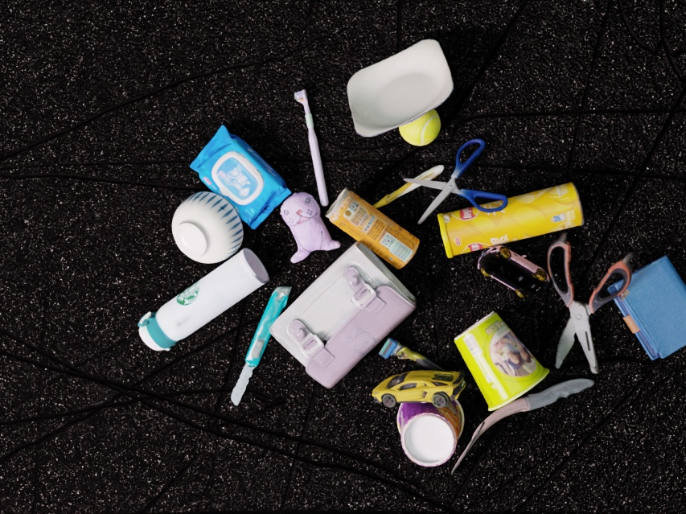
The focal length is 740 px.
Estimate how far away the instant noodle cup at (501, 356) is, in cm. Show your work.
Opposite edges: (474, 324), (522, 395)
True span across the line of sight ≈ 13.4 cm
Apparent span = √((522 − 474)² + (395 − 324)²) = 86 px
Depth = focal length × true span / apparent span = 740 × 13.4 / 86 = 115.3 cm
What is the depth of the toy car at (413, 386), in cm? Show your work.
Opposite edges: (373, 389), (464, 388)
True span across the line of sight ≈ 14.4 cm
Apparent span = √((464 − 373)² + (389 − 388)²) = 91 px
Depth = focal length × true span / apparent span = 740 × 14.4 / 91 = 117.1 cm
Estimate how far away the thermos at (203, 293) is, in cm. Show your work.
Opposite edges: (142, 341), (260, 262)
True span across the line of sight ≈ 23.3 cm
Apparent span = √((260 − 142)² + (341 − 262)²) = 142 px
Depth = focal length × true span / apparent span = 740 × 23.3 / 142 = 121.4 cm
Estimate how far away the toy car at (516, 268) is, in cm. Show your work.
Opposite edges: (482, 251), (543, 287)
True span across the line of sight ≈ 11.1 cm
Apparent span = √((543 − 482)² + (287 − 251)²) = 71 px
Depth = focal length × true span / apparent span = 740 × 11.1 / 71 = 115.7 cm
